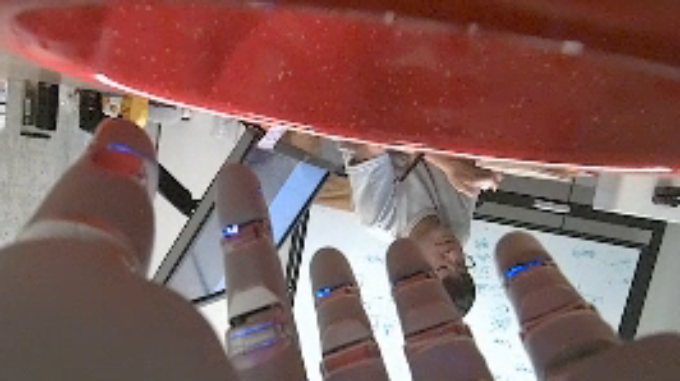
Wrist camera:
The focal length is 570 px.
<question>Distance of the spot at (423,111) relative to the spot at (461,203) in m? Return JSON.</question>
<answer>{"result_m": 1.73}</answer>
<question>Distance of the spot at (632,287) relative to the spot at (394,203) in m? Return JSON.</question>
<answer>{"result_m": 0.98}</answer>
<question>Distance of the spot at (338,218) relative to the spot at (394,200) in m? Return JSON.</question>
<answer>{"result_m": 0.53}</answer>
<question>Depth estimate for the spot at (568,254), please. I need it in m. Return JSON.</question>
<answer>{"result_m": 2.23}</answer>
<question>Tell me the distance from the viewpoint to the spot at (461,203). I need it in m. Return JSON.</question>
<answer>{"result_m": 1.91}</answer>
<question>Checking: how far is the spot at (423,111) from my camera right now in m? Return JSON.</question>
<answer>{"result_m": 0.21}</answer>
